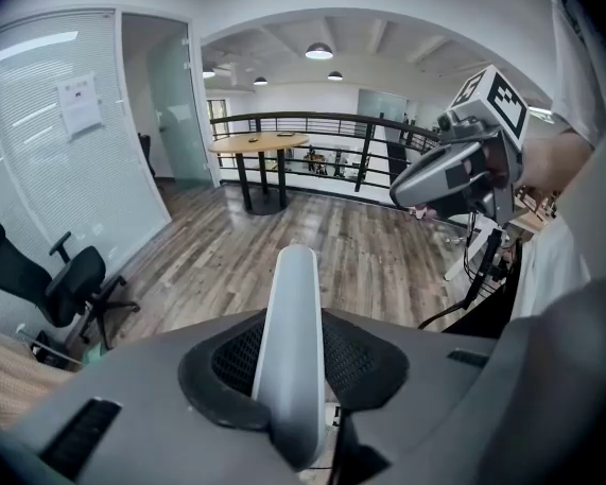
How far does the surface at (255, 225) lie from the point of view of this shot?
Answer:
about 1.53 metres
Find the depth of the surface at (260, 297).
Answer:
about 1.02 metres
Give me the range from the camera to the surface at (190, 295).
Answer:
about 0.97 metres
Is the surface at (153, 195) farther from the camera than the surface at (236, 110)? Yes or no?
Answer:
no
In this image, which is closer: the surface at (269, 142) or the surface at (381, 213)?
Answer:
the surface at (269, 142)
